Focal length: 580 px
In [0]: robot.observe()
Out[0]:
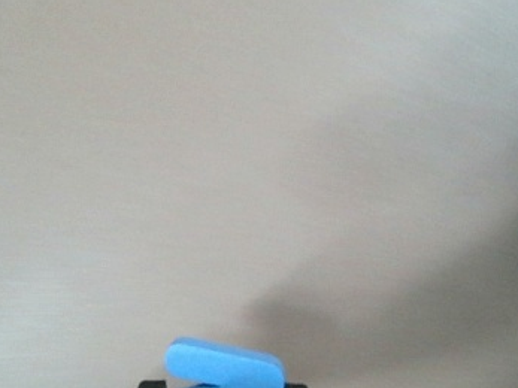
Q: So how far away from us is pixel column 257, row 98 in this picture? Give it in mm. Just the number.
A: 199
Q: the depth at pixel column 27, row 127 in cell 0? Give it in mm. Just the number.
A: 204
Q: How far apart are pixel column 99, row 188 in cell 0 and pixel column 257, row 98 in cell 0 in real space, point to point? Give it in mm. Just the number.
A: 63
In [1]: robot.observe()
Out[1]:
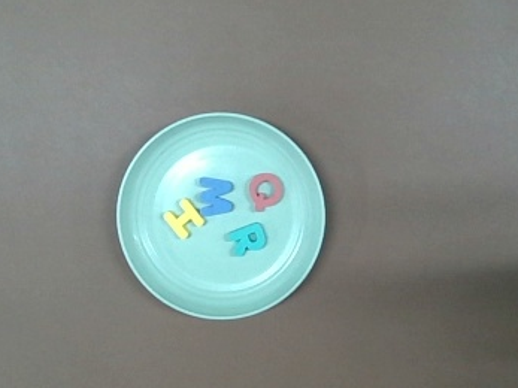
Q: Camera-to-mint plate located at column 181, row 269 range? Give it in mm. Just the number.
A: 575
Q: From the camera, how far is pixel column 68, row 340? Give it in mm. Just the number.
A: 588
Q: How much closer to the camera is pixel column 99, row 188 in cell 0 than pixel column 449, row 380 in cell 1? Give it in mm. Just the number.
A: 391
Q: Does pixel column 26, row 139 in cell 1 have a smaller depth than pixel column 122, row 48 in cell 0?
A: No.
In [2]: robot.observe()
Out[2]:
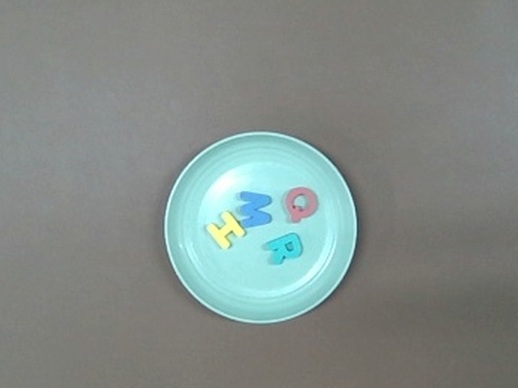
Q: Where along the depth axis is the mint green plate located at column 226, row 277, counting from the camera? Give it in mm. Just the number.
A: 621
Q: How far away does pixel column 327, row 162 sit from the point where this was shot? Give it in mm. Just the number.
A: 596
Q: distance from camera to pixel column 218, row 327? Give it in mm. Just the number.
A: 630
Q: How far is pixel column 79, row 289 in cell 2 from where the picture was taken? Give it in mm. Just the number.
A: 634
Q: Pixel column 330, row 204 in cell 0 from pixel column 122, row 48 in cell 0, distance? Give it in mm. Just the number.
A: 90
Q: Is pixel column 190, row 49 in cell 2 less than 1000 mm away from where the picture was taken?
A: Yes.
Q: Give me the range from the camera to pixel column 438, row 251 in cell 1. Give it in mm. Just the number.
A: 582
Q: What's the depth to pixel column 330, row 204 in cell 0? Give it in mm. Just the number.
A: 196
